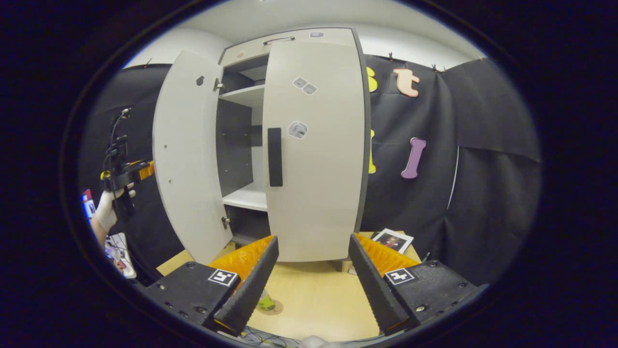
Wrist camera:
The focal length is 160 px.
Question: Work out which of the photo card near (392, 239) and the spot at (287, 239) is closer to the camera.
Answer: spot at (287, 239)

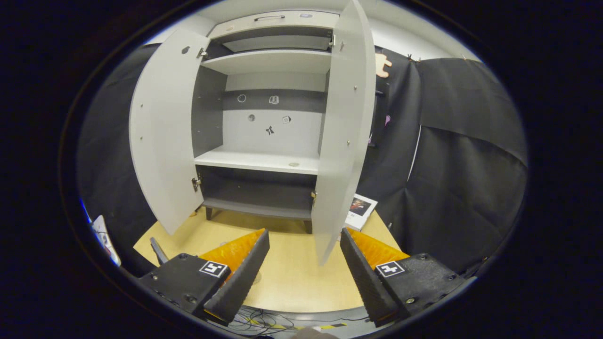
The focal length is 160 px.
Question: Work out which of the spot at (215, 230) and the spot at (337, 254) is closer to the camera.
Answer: spot at (337, 254)

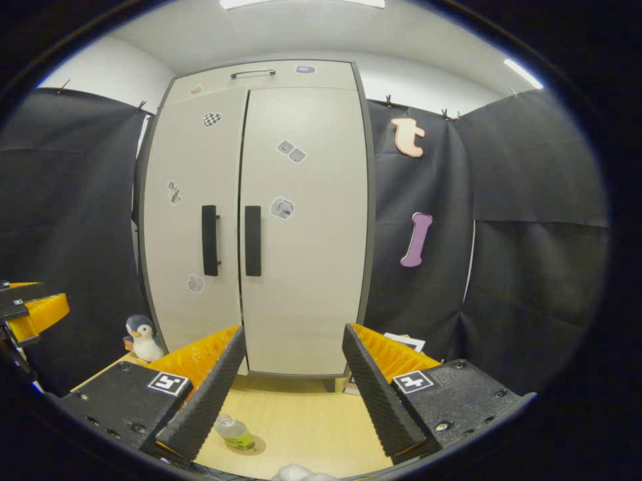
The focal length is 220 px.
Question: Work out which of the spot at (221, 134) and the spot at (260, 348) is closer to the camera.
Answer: spot at (221, 134)

